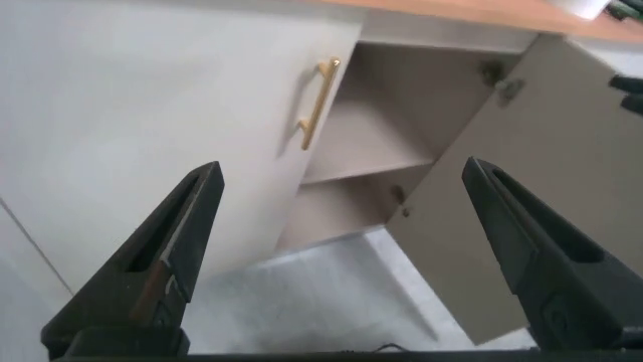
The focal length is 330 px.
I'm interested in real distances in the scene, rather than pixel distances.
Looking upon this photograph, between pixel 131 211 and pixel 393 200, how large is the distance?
655 millimetres

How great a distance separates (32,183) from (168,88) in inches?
7.34

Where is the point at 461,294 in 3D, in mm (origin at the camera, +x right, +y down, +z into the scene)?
(347, 271, 805)

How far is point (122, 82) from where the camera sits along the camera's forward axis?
315 millimetres

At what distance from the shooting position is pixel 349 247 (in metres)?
1.057

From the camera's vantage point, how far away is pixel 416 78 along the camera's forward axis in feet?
2.551

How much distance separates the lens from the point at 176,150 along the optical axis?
0.412 meters

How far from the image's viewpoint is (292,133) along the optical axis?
48.3 cm

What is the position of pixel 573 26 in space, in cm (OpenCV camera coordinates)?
(38.9, -24.3, 50.2)

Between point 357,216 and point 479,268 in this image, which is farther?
point 357,216

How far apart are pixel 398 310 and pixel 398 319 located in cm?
2.7

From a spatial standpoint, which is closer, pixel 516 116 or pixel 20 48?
pixel 20 48

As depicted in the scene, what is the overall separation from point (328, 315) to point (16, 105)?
0.798m

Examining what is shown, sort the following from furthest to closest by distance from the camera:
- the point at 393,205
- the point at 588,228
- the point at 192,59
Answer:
1. the point at 393,205
2. the point at 588,228
3. the point at 192,59

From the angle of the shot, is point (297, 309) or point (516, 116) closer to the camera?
point (516, 116)

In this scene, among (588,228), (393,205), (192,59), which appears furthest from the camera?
(393,205)

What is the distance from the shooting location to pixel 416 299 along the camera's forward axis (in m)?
1.010

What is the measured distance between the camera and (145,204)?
46.6cm

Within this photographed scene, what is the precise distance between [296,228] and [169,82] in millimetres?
590

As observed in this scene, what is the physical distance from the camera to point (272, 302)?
0.873 meters

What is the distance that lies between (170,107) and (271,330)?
65.3 cm

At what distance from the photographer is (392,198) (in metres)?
0.921

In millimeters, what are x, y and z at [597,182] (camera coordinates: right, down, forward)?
(442, -2, 519)
